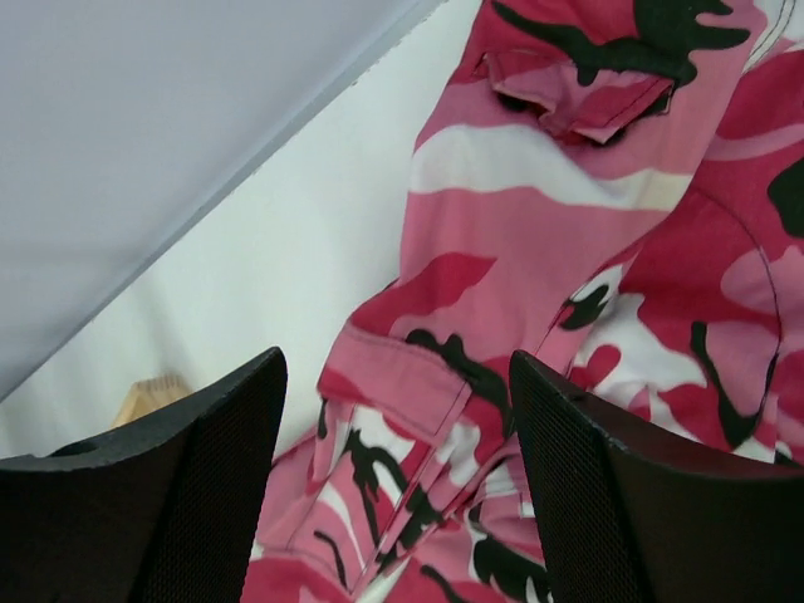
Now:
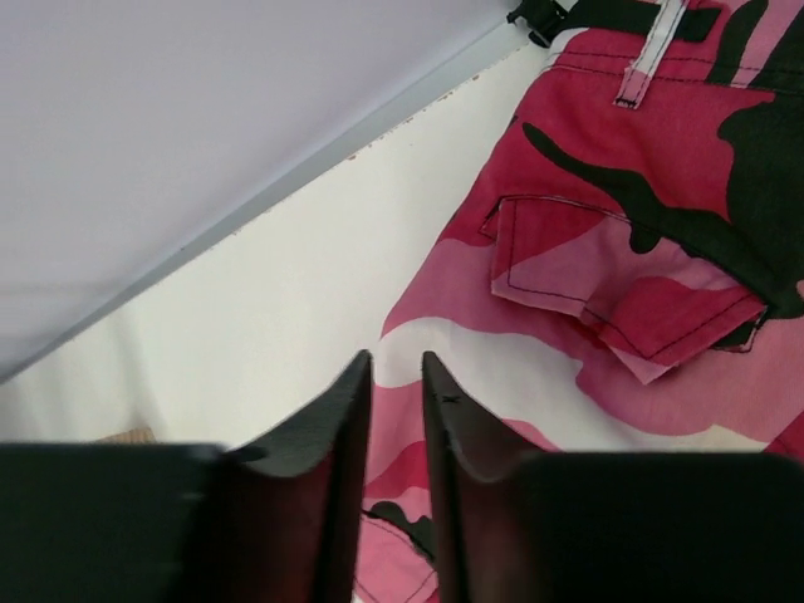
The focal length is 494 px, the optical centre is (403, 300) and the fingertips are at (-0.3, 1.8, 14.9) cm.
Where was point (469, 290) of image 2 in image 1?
[474, 106]
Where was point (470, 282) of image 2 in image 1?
[474, 102]
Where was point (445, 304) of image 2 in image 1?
[459, 117]
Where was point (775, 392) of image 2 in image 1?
[690, 136]
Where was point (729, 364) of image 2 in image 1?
[657, 125]
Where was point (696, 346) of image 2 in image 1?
[633, 114]
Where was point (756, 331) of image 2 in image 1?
[670, 98]
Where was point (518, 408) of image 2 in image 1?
[522, 177]
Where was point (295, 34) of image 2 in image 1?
out of view
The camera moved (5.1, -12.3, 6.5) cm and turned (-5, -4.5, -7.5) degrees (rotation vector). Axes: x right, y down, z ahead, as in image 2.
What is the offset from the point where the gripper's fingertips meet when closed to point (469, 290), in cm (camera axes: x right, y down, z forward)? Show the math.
Same point in image 1: (474, 106)
Lens distortion: small
Corrected for the turn = (474, 106) rotated by (5, 4.5, 7.5) degrees = (547, 65)
Parallax in y = 65 - 290 = -225 px
Pixels from centre = 65 - 300 = -235 px
Depth = (focal length * move down - pixels from centre * move ahead) / parallax = (494 * (-12.3) - (-235) * 6.5) / (-225) = (-6076.2 - (-1527.5)) / (-225) = -4548.7 / (-225) = 20.2 cm
Right of the camera = (x - centre x) * depth / focal length = (469 - 403) * 20.2 / 494 = 2.7 cm
Down from the camera = (y - centre y) * depth / focal length = (290 - 300) * 20.2 / 494 = -0.4 cm
Offset = (right, down, depth) - fingertips = (2.7, -0.4, 20.2) - (-0.3, 1.8, 14.9) = (3.0, -2.2, 5.3) cm
If I closed now, would that point be between the fingertips? no
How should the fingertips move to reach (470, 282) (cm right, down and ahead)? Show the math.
Same point in image 1: (474, 102)
Lens distortion: small
Corrected for the turn = (474, 102) rotated by (5, 4.5, 7.5) degrees = (548, 61)
Parallax in y = 61 - 282 = -221 px
Pixels from centre = 61 - 300 = -239 px
Depth = (focal length * move down - pixels from centre * move ahead) / parallax = (494 * (-12.3) - (-239) * 6.5) / (-221) = (-6076.2 - (-1553.5)) / (-221) = -4522.7 / (-221) = 20.5 cm
Right of the camera = (x - centre x) * depth / focal length = (470 - 403) * 20.5 / 494 = 2.8 cm
Down from the camera = (y - centre y) * depth / focal length = (282 - 300) * 20.5 / 494 = -0.7 cm
Offset = (right, down, depth) - fingertips = (2.8, -0.7, 20.5) - (-0.3, 1.8, 14.9) = (3.1, -2.5, 5.6) cm
If I closed now, would that point be between the fingertips? no
